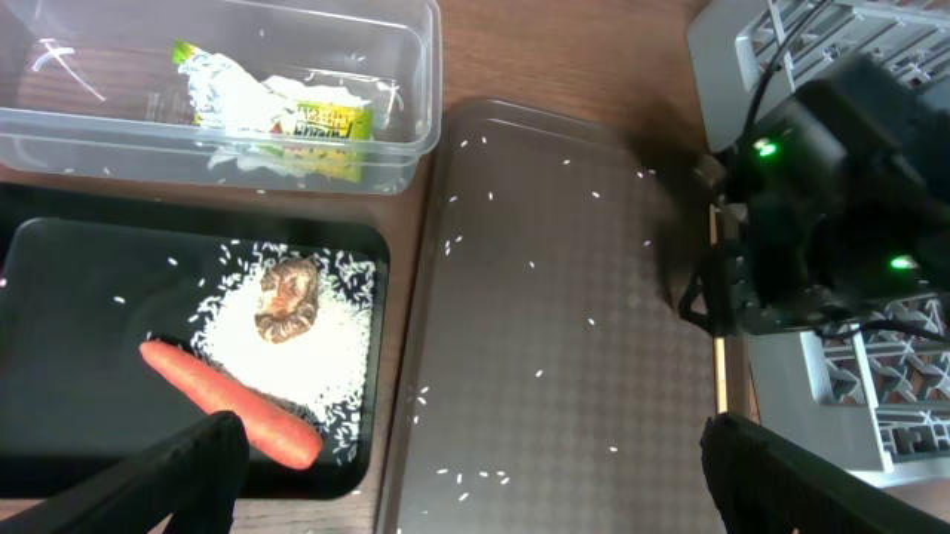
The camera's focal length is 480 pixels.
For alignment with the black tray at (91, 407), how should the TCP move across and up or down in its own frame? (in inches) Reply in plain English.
The gripper should go 10.1 inches left and 5.9 inches down.

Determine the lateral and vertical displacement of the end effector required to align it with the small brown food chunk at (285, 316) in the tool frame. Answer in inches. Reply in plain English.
Go 5.3 inches left and 4.2 inches down.

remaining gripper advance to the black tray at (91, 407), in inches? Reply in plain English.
The black tray at (91, 407): 6.7 inches.

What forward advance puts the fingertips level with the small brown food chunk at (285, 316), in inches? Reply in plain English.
8.5 inches or so.

